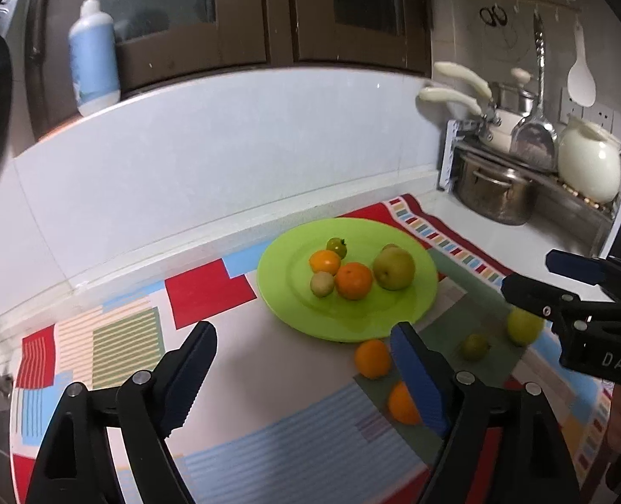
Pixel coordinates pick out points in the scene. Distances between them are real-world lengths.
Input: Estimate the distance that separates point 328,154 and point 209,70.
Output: 21.7 centimetres
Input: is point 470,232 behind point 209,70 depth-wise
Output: yep
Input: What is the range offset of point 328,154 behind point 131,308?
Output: 9.7 centimetres
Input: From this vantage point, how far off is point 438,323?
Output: 25.8 centimetres
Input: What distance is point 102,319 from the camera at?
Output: 26.0 centimetres
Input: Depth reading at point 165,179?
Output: 27.2 centimetres
